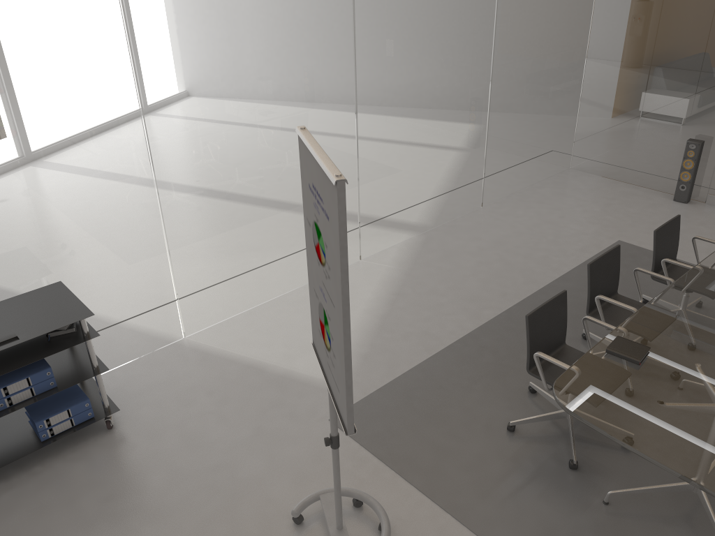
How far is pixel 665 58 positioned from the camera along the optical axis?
682cm

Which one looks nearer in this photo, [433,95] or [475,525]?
[475,525]

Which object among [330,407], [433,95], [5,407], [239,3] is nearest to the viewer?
[330,407]

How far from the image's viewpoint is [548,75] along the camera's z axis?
7089mm

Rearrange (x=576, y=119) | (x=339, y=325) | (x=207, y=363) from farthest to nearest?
(x=576, y=119)
(x=207, y=363)
(x=339, y=325)

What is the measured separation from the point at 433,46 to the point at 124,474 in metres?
4.35

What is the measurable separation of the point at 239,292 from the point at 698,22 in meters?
5.47

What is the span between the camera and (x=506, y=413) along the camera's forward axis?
4024 mm

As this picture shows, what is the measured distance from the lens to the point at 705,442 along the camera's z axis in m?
2.77

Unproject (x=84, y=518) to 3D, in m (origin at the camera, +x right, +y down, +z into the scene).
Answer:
(-1.49, 1.37, 3.38)

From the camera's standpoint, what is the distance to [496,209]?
23.0ft

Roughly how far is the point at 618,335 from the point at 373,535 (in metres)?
1.76

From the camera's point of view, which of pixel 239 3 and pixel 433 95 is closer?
pixel 239 3

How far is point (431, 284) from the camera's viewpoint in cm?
554

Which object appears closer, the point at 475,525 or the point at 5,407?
the point at 475,525

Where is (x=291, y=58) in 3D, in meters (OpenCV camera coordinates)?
(-0.50, -1.58, 4.68)

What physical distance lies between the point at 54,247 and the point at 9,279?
321 millimetres

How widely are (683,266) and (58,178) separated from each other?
4.24 m

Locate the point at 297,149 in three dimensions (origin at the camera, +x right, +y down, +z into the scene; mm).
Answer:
(-484, -959, 5015)

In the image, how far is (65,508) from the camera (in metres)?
3.44

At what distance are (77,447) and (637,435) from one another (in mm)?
3207

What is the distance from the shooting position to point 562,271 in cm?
570

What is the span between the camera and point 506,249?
20.1ft
